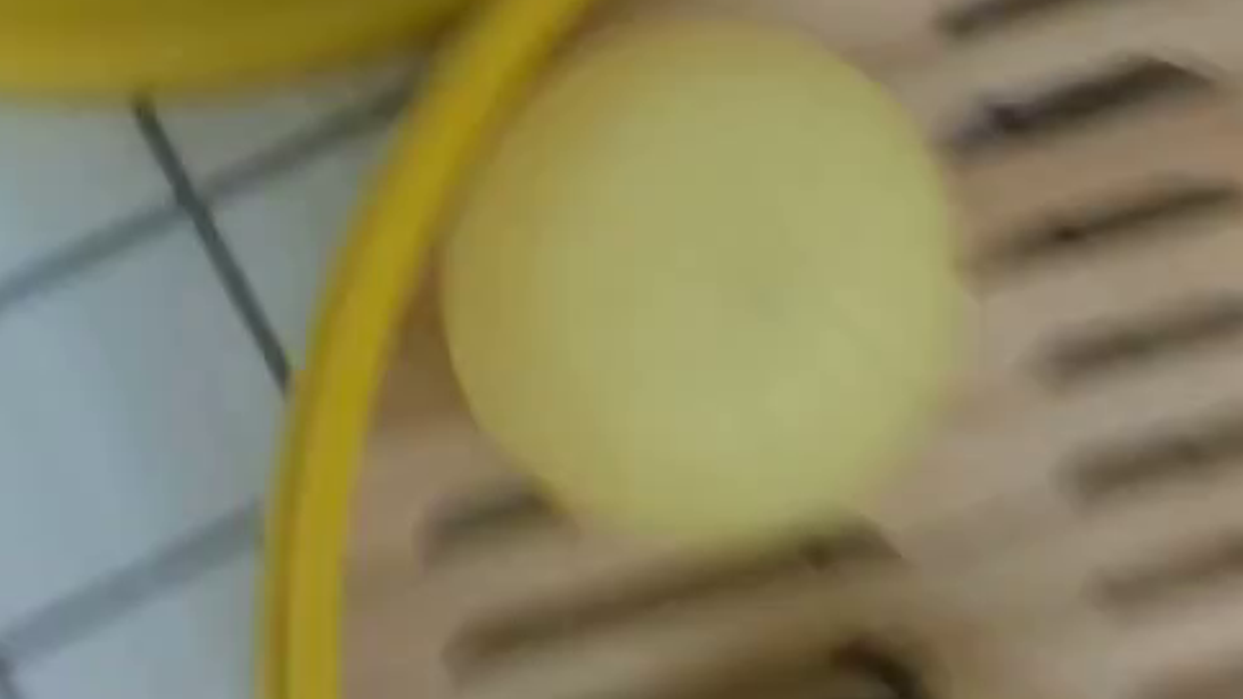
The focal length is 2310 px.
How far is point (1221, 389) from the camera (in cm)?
27.9
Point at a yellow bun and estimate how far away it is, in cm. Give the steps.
Pixel: (702, 250)
Opposite edges: (703, 24), (703, 538)
Size in the image = 538 - 24 = 514 px
Real size ≈ 5.5 cm
Distance from the camera = focal length × real size / size in the image = 2310 × 5.5 / 514 = 24.7 cm
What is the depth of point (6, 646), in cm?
28.1
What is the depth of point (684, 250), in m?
0.237
